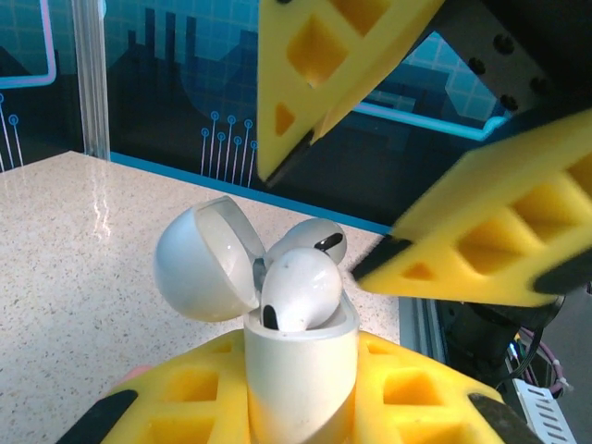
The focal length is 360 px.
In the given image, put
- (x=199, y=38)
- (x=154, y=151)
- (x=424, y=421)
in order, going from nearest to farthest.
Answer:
(x=424, y=421)
(x=199, y=38)
(x=154, y=151)

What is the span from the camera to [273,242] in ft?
1.924

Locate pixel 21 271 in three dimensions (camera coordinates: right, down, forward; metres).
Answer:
(-0.326, 0.059, 0.423)

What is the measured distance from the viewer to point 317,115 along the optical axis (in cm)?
7.2

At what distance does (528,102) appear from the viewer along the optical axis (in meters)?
0.109

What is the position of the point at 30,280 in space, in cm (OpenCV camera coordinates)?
(-30.7, 6.9, 41.3)

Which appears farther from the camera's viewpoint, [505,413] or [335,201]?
[335,201]

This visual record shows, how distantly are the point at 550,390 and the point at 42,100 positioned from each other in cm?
91.5

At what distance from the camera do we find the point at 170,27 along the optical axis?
68.2cm

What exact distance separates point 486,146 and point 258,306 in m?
0.075

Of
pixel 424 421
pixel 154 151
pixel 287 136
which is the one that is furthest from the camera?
pixel 154 151

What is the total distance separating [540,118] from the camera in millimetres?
84

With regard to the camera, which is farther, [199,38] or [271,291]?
[199,38]

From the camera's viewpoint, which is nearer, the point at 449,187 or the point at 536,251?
the point at 536,251

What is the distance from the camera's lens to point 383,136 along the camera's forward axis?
0.672 metres

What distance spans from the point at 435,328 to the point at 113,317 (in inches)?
15.40

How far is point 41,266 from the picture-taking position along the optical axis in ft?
1.435

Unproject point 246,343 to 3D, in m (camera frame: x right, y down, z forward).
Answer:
(-0.009, 0.021, 0.063)

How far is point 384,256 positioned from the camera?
0.266 ft

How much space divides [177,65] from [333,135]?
0.340 metres

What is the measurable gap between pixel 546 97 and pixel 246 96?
2.156 ft

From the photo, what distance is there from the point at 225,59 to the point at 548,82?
0.676 meters

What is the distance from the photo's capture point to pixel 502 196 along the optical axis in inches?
2.64
